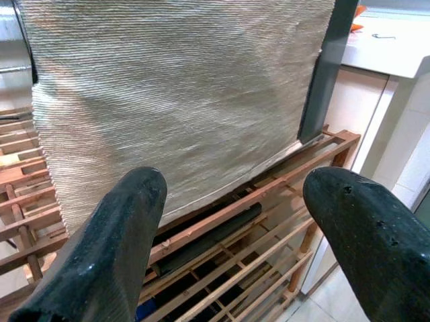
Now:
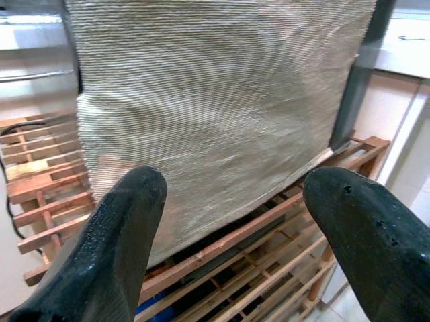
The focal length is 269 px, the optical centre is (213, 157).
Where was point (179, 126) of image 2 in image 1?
[136, 116]
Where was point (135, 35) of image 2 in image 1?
[85, 26]
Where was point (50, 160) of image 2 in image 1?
[21, 154]
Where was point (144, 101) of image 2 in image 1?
[98, 91]
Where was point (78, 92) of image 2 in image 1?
[33, 82]
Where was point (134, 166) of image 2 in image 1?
[91, 154]
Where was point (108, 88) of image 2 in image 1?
[61, 77]
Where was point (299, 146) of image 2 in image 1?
[265, 138]
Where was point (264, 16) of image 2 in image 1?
[218, 10]
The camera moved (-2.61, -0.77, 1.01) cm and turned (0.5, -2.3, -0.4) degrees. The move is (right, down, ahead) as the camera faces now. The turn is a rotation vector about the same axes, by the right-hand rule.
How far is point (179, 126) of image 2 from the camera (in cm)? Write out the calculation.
Match in image 1: (136, 116)
Lens distortion: small
Corrected for the turn = (136, 116) rotated by (-0.5, 2.3, 0.4) degrees = (148, 118)
Disparity in x = 148 - 179 = -31 px
Pixels from centre = 148 - 213 = -65 px
Depth = (focal length * move right - pixels from centre * move ahead) / disparity = (269 * (-2.61) - (-65) * 1.01) / (-31) = (-702.09 - (-65.65)) / (-31) = -636.44 / (-31) = 20.5 cm
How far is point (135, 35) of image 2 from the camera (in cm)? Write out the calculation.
Match in image 1: (85, 26)
Lens distortion: small
Corrected for the turn = (85, 26) rotated by (-0.5, 2.3, 0.4) degrees = (99, 30)
Disparity in x = 99 - 135 = -36 px
Pixels from centre = 99 - 213 = -114 px
Depth = (focal length * move right - pixels from centre * move ahead) / disparity = (269 * (-2.61) - (-114) * 1.01) / (-36) = (-702.09 - (-115.14)) / (-36) = -586.95 / (-36) = 16.3 cm
